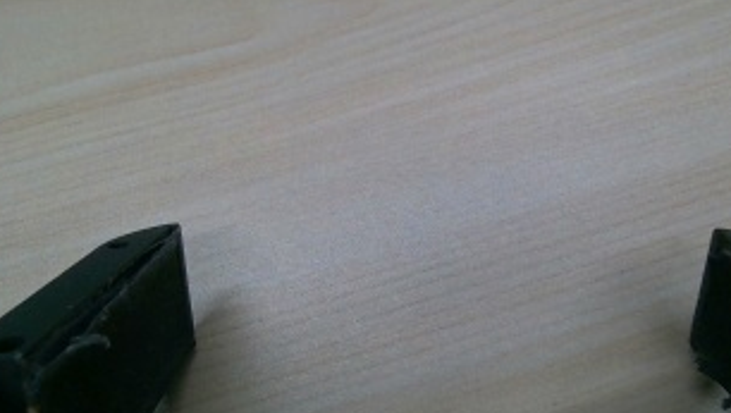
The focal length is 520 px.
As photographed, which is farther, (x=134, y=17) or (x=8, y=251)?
(x=134, y=17)

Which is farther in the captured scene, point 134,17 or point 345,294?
point 134,17

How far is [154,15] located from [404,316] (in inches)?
4.00

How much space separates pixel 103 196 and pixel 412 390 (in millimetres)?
76

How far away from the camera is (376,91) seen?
122mm

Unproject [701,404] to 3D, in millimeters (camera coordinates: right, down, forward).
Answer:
(60, 35, 88)

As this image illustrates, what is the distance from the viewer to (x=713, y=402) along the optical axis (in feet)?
0.289

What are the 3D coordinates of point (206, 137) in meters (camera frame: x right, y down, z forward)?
(-0.035, -0.015, 0.119)

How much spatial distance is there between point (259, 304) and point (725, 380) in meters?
0.081

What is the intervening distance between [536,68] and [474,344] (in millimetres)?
69

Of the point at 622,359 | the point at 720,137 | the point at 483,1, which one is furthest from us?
the point at 483,1

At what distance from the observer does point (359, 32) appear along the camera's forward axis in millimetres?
131

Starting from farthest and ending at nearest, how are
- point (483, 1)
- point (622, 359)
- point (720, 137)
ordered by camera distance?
point (483, 1) → point (720, 137) → point (622, 359)

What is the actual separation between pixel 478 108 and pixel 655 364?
0.211ft

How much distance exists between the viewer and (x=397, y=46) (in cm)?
12.8

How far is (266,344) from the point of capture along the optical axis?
3.84 inches

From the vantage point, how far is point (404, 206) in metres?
0.108

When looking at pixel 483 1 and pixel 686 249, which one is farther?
pixel 483 1

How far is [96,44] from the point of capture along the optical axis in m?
0.134

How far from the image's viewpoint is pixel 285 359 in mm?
96

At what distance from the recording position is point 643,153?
0.364 ft

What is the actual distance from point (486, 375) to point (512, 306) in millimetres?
14

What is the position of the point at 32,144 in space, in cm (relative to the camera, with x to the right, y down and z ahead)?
(-7.4, -1.4, 12.0)
